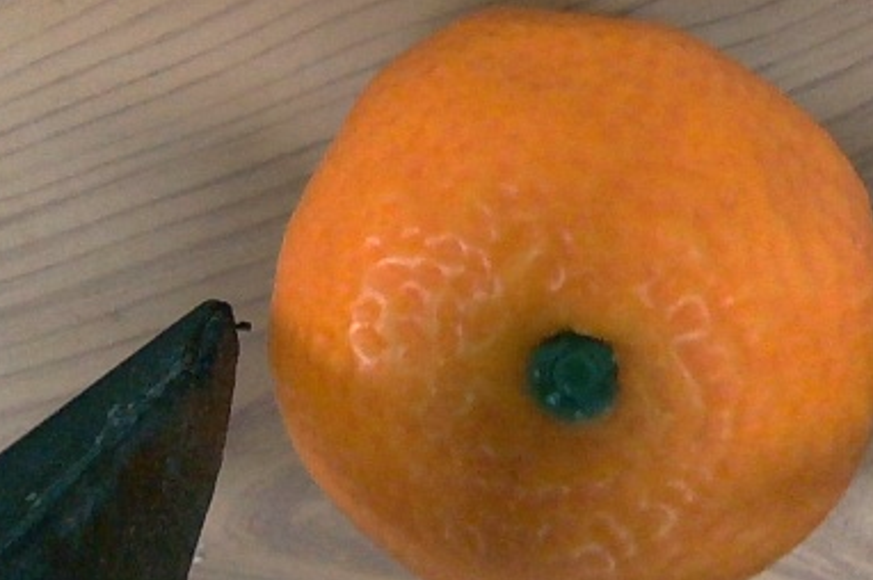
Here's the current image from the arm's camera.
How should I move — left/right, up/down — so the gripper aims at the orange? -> 0.005 m to the left, 0.014 m up
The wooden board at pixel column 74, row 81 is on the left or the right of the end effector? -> Left
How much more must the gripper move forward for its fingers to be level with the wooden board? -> Approx. 0.060 m
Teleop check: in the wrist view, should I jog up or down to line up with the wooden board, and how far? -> 0.004 m up
